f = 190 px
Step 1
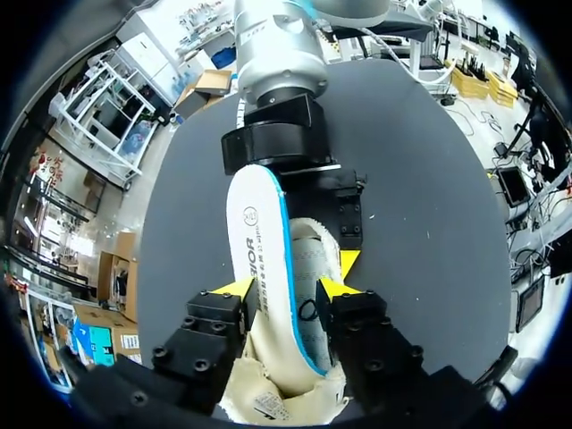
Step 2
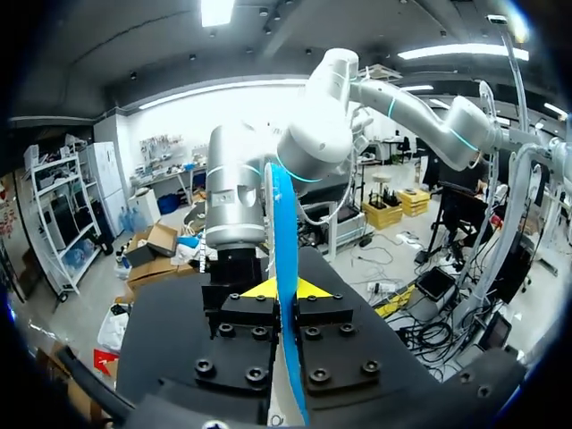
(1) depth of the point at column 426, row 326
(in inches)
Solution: 29.7
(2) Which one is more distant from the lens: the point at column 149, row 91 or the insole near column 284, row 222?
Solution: point at column 149, row 91
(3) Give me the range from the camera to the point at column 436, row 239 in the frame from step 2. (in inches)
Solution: 63.1
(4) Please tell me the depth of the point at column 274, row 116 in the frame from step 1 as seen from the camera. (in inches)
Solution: 6.0
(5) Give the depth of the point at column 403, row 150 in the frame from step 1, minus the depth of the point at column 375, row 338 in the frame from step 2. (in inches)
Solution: -3.3
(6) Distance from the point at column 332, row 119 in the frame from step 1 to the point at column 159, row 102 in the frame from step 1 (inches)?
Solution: 150.1
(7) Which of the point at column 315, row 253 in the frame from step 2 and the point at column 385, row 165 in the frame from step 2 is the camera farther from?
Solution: point at column 385, row 165 in the frame from step 2
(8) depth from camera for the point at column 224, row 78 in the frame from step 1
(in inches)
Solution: 40.5
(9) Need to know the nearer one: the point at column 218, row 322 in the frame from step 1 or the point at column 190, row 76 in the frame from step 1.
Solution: point at column 218, row 322 in the frame from step 1
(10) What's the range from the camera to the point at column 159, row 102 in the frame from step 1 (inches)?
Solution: 98.7
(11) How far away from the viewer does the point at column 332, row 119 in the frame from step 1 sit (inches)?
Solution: 11.3
